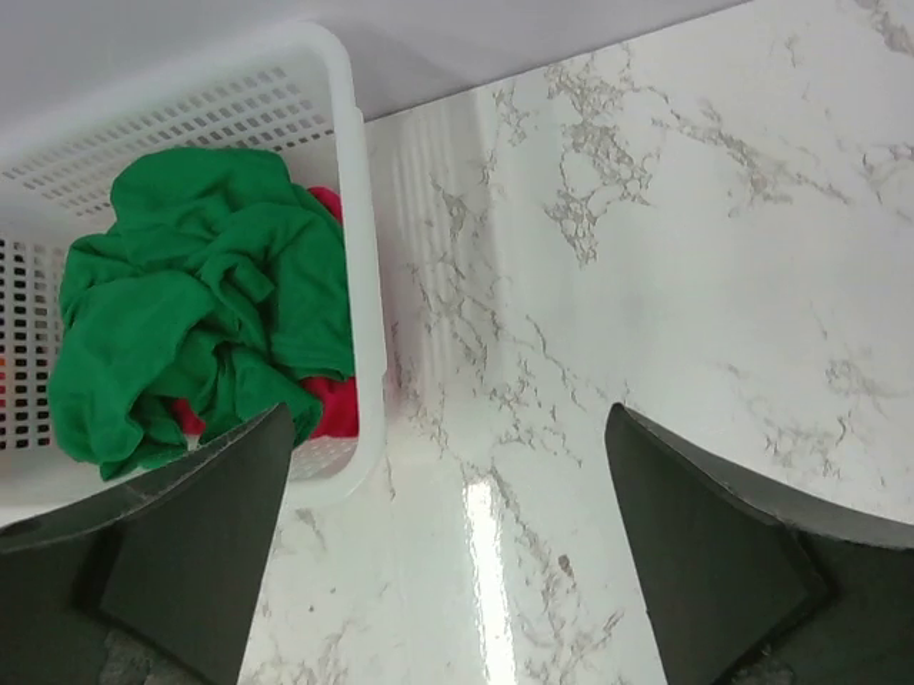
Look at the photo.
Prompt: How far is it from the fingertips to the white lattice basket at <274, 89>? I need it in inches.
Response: Around 11.1 inches, I'd say.

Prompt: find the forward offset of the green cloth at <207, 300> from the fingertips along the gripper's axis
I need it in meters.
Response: Approximately 0.159 meters.

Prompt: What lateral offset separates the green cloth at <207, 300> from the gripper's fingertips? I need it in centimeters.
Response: Should be 14.6 centimeters to the left.

